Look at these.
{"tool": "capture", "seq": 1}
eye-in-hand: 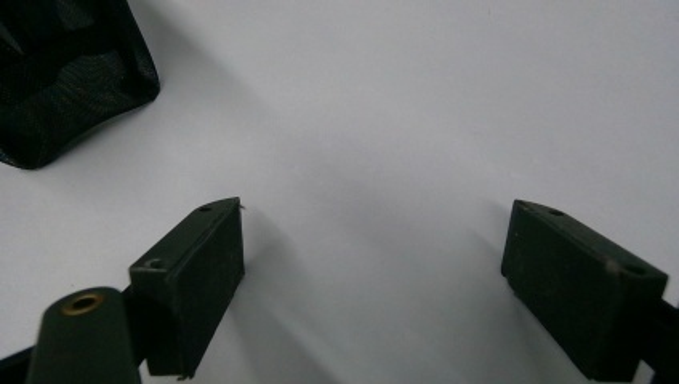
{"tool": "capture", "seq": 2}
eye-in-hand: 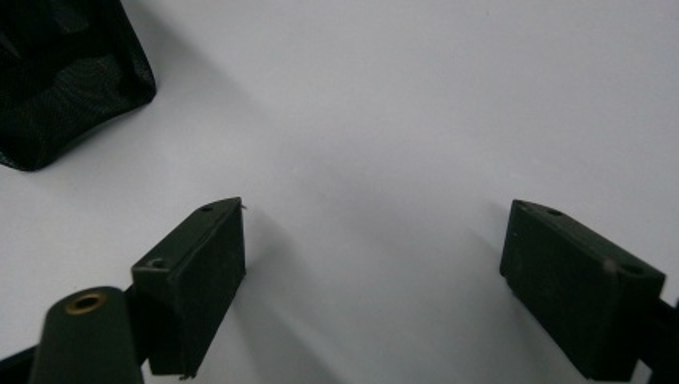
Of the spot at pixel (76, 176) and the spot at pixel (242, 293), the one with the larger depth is the spot at pixel (76, 176).
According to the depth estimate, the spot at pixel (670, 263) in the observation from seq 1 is 105 millimeters from the camera.
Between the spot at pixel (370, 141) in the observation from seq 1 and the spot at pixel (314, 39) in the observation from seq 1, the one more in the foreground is the spot at pixel (370, 141) in the observation from seq 1.
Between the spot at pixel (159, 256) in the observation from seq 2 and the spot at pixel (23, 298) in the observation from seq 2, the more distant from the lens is the spot at pixel (23, 298) in the observation from seq 2.
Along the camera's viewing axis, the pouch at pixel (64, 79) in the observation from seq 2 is 111 millimeters out.
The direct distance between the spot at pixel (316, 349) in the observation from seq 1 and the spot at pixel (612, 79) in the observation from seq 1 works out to 155 millimeters.
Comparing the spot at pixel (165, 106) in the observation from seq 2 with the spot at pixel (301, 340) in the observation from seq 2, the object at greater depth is the spot at pixel (165, 106) in the observation from seq 2.
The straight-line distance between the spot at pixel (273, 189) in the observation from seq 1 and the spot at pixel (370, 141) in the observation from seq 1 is 39 millimeters.
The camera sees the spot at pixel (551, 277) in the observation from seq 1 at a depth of 74 millimeters.
